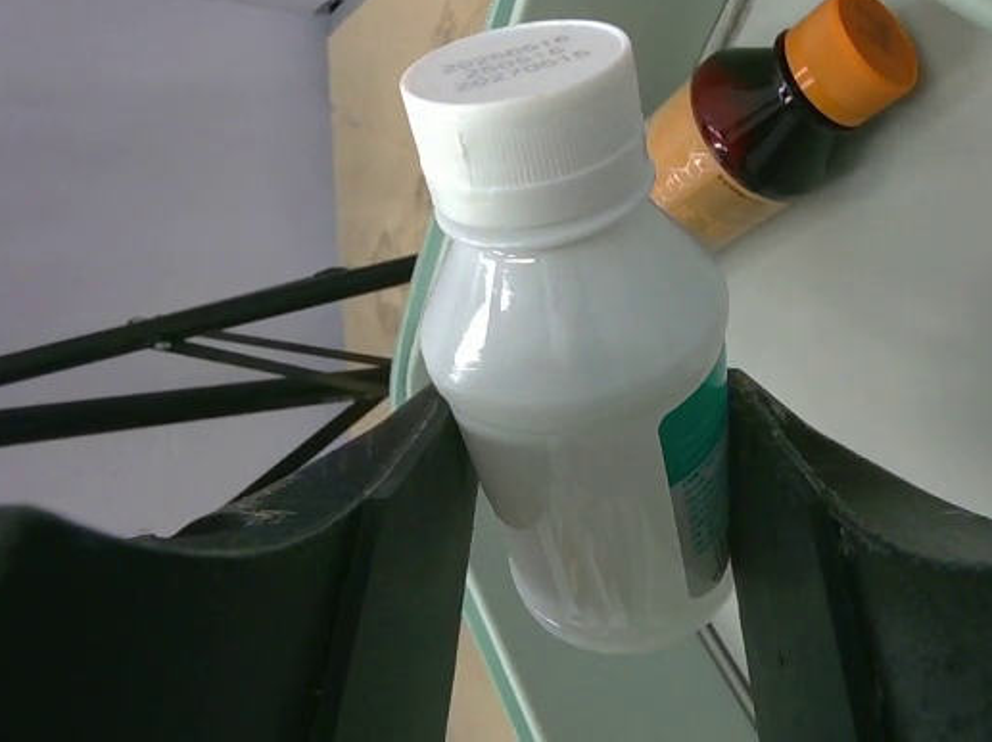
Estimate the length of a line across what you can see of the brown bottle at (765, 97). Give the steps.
Actual size: about 4.0 cm
Edge pixels: (732, 48), (821, 178)
Size in pixels = sqrt((821 - 732)^2 + (178 - 48)^2) = 158 px
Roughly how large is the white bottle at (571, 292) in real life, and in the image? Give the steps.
Actual size: about 10.6 cm
Edge pixels: (551, 21), (599, 650)
Size in pixels = sqrt((599 - 551)^2 + (650 - 21)^2) = 631 px
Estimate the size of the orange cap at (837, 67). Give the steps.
Actual size: about 2.8 cm
Edge pixels: (803, 93), (897, 23)
Size in pixels = sqrt((897 - 803)^2 + (93 - 23)^2) = 117 px
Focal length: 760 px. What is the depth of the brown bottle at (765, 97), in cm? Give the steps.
Depth = focal length * actual size / size in pixels = 760 * 4.0 / 158 = 19.2 cm
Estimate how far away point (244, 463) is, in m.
0.610
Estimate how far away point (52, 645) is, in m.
0.037
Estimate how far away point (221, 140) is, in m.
0.607
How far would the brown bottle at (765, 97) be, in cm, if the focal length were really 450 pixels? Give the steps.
Depth = focal length * actual size / size in pixels = 450 * 4.0 / 158 = 11.4 cm
